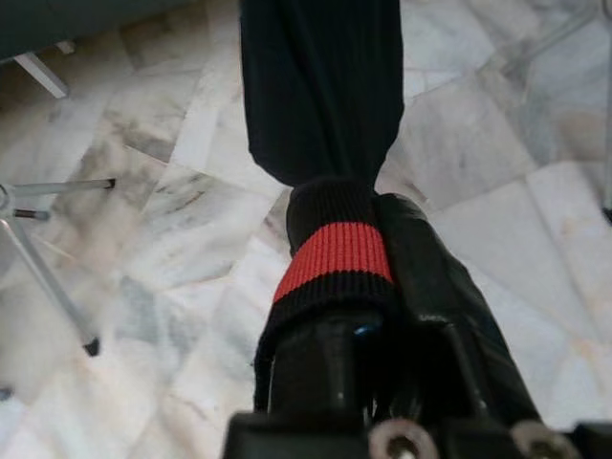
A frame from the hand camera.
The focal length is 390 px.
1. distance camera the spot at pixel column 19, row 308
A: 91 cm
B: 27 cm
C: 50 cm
A
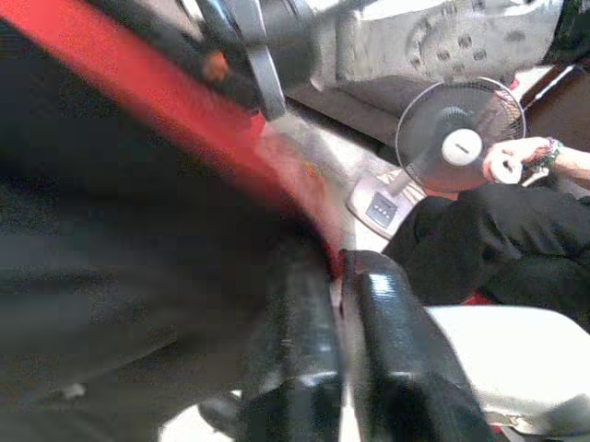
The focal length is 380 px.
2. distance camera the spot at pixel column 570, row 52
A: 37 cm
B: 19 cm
B
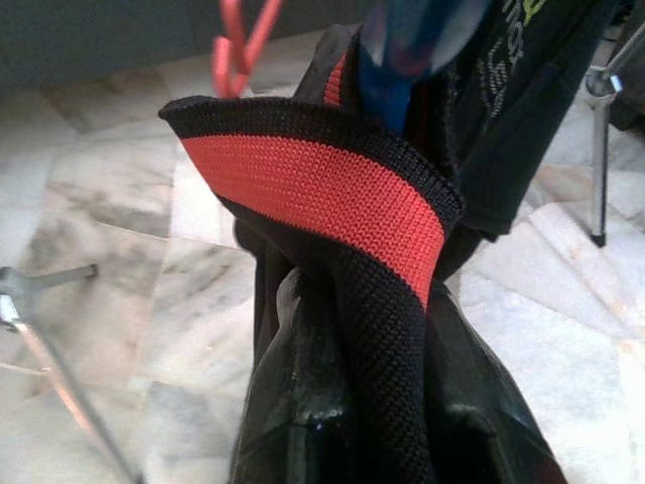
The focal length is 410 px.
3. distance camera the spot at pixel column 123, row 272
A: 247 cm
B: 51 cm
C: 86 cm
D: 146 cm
C
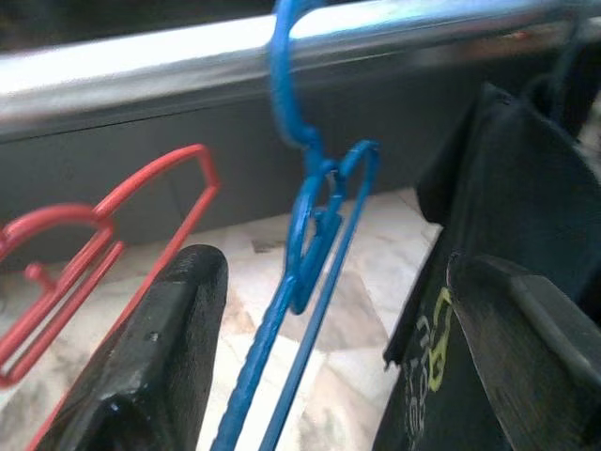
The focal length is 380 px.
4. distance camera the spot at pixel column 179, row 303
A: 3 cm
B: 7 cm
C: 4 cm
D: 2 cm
B
